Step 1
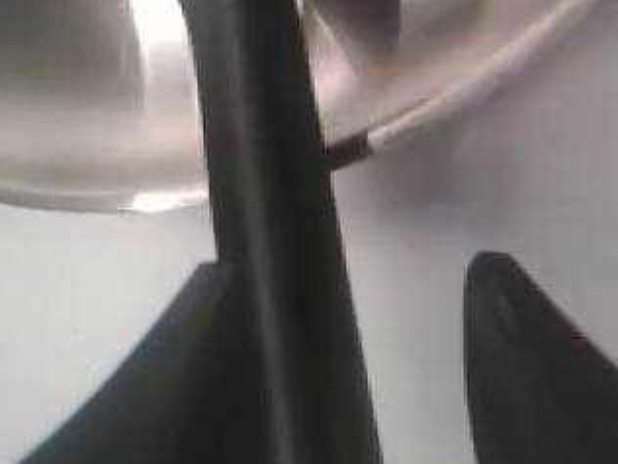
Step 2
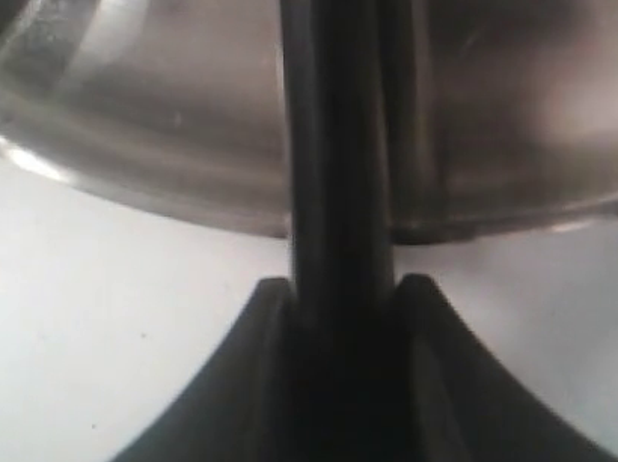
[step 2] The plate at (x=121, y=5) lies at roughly one hundred twenty-one millimetres from the camera.
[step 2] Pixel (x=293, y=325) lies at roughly one hundred two millimetres from the camera.
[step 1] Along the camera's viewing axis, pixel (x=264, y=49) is one hundred fifteen millimetres out.
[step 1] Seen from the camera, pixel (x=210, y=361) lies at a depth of ninety-nine millimetres.
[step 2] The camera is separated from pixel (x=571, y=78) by one hundred twelve millimetres.
